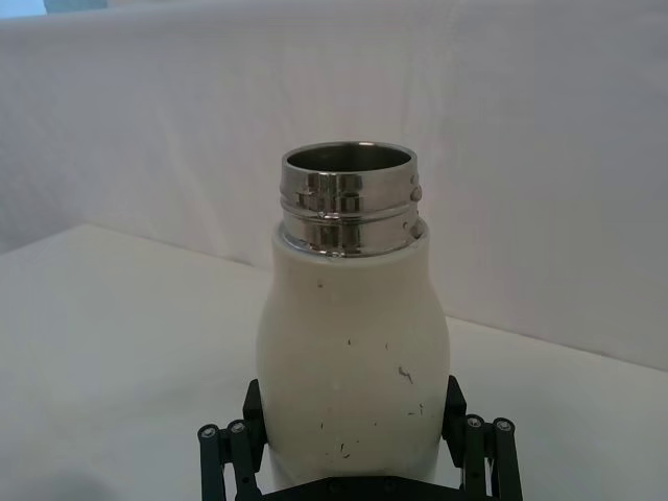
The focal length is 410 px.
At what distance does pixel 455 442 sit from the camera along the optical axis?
0.148 metres

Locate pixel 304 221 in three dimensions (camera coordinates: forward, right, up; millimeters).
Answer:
(115, -9, 10)

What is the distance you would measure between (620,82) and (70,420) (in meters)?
0.476

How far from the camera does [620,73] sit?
271 millimetres

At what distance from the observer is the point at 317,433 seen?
0.130 metres

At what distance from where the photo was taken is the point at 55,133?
608mm

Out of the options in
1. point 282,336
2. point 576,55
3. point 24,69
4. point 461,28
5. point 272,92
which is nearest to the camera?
point 282,336

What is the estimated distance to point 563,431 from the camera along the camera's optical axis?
0.971ft

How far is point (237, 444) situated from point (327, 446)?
3.4 centimetres

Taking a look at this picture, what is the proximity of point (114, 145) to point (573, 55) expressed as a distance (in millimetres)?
543

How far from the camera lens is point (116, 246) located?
2.040 feet

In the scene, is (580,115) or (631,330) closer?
(580,115)

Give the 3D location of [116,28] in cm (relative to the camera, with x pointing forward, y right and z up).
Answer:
(46.3, -25.1, 26.0)

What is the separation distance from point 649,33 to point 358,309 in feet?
0.927

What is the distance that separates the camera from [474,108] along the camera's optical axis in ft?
1.060

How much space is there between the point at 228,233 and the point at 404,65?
303mm

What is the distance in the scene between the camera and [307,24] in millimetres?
357

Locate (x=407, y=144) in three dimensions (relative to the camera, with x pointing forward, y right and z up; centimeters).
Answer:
(36.3, 6.2, 10.0)

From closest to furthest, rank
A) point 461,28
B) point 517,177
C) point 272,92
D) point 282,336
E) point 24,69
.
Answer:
point 282,336
point 461,28
point 517,177
point 272,92
point 24,69

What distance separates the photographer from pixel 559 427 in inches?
11.77

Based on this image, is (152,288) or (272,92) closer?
(272,92)

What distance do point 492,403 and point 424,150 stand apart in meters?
0.216
